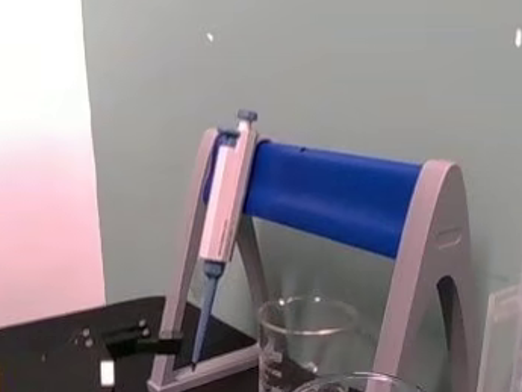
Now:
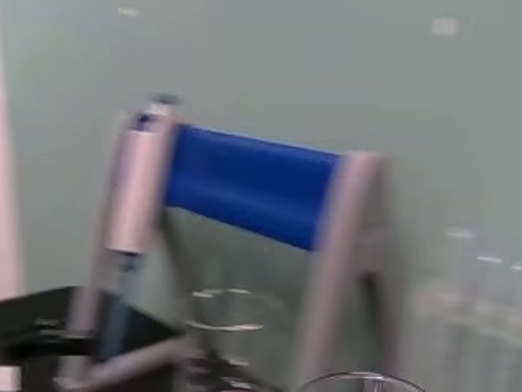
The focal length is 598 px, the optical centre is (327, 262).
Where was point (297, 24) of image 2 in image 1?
[371, 41]
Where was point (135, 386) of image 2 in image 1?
[218, 389]
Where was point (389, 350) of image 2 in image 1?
[461, 354]
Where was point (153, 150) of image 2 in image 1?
[234, 164]
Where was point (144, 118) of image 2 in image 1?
[226, 134]
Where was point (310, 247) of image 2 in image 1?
[387, 253]
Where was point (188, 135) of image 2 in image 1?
[266, 149]
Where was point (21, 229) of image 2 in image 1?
[111, 242]
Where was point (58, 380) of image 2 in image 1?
[147, 382]
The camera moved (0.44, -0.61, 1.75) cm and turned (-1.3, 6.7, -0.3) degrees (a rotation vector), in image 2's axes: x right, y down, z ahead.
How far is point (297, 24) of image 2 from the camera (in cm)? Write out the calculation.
Match in image 1: (371, 41)
Lens distortion: small
With the camera's turn undone = (371, 41) rotated by (1.3, -6.7, 0.3) degrees = (302, 26)
Parallax in x = 302 - 297 = 5 px, too small to triangulate
Depth by eye ~ 51.8 cm
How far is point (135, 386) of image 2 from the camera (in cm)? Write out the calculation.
Match in image 1: (218, 389)
Lens distortion: small
With the camera's turn undone = (218, 389) rotated by (1.3, -6.7, 0.3) degrees = (144, 378)
Parallax in x = 144 - 135 = 9 px, too small to triangulate
Depth by eye ~ 60.6 cm
